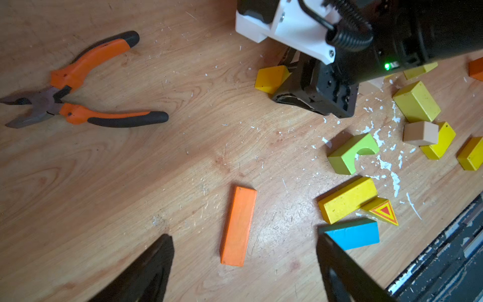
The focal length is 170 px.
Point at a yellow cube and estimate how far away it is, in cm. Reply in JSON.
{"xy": [418, 106], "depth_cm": 26.8}
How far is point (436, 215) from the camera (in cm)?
29.0
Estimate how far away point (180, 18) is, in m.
0.23
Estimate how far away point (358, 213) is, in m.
0.26
